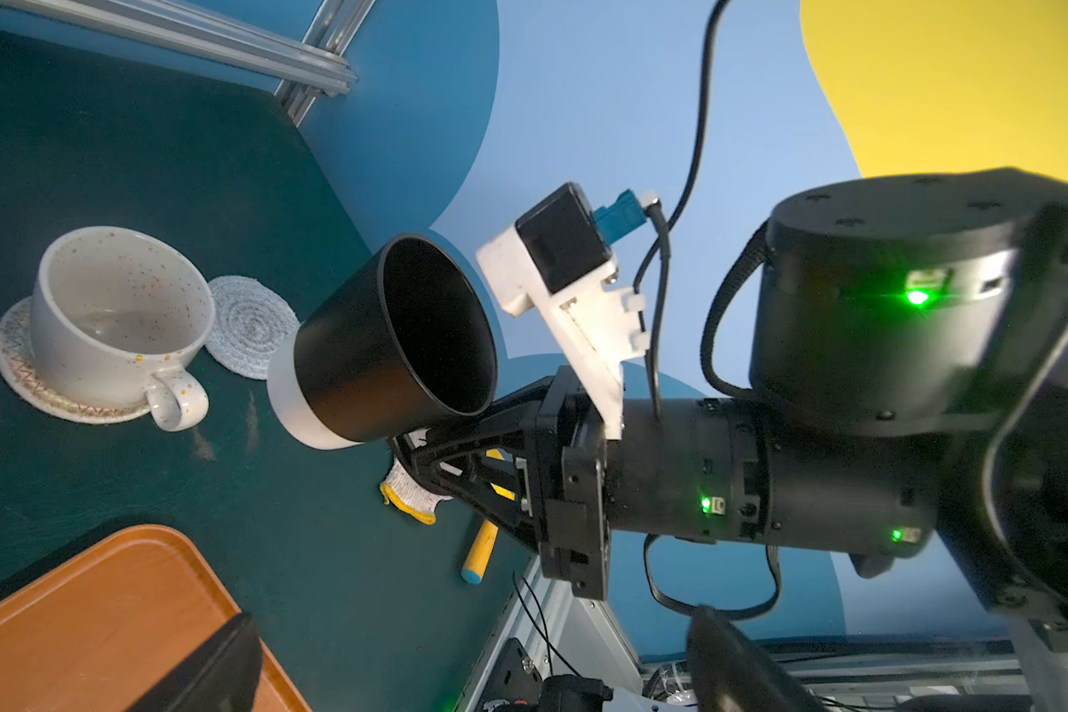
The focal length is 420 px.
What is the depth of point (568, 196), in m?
0.150
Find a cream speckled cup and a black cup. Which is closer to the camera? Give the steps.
Cream speckled cup: pixel (117, 318), depth: about 33.2 cm
Black cup: pixel (394, 345), depth: about 17.2 cm
Comparison: 17.2 < 33.2
Closer: black cup
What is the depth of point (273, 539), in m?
0.366
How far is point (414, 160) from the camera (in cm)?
58.1
